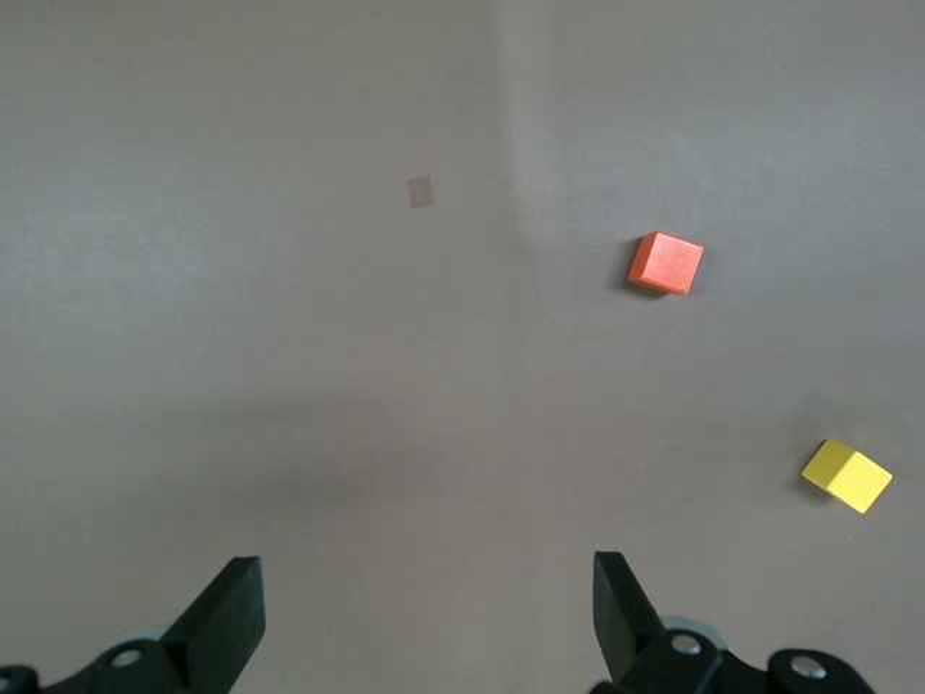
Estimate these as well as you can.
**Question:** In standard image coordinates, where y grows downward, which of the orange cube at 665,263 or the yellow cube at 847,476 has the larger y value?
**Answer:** The yellow cube.

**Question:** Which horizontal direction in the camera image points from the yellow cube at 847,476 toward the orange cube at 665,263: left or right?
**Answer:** Left.

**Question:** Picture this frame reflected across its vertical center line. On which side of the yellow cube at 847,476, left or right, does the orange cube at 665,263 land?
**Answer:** Right.

